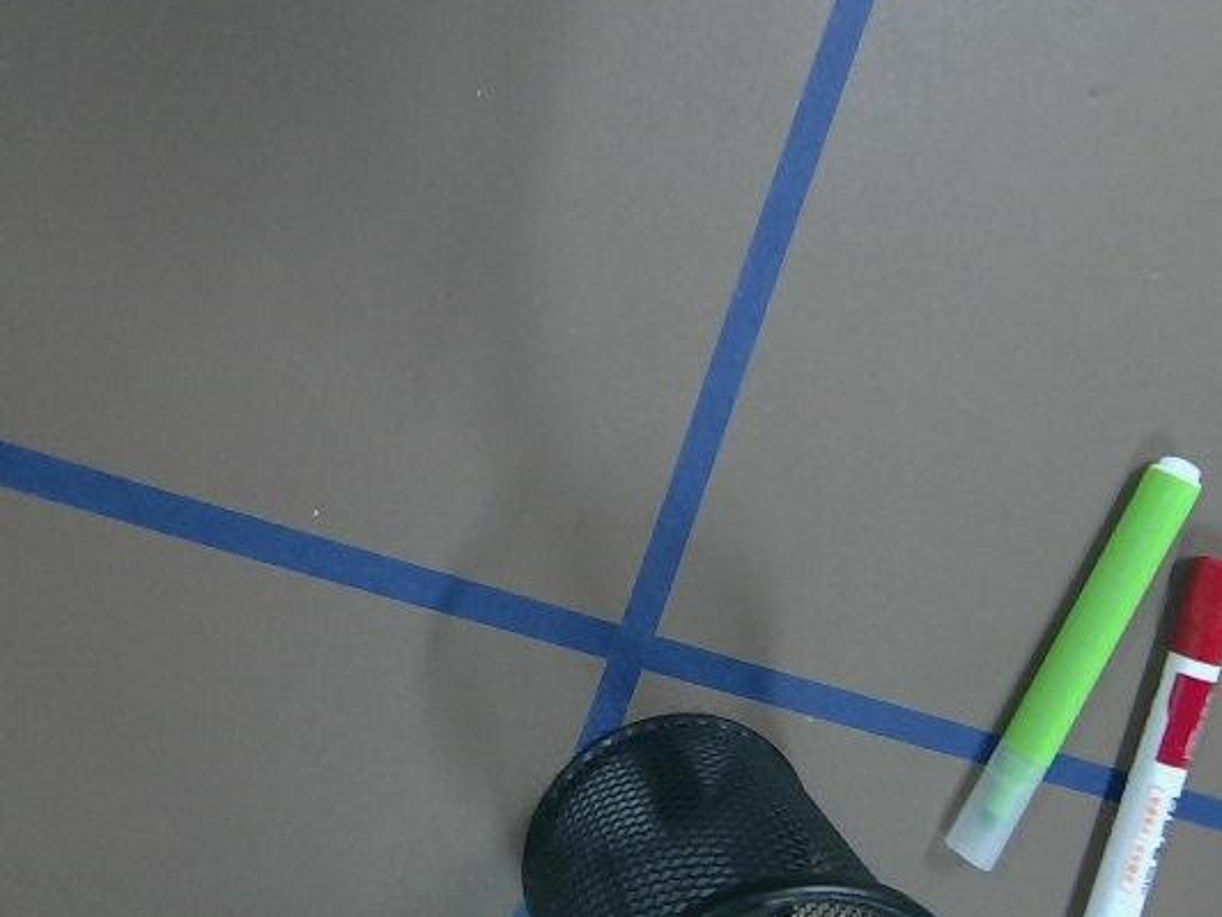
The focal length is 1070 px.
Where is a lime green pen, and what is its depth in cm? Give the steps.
Pixel: (1161, 506)
Edge pixels: (967, 858), (1184, 461)
Apparent size = √((1184 - 967)² + (858 - 461)²) = 452 px
Actual size ≈ 13.4 cm
Distance = focal length · actual size / apparent size = 1070 · 13.4 / 452 = 31.7 cm
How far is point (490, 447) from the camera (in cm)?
27.0
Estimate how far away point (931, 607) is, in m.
0.308
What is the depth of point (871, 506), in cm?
29.8
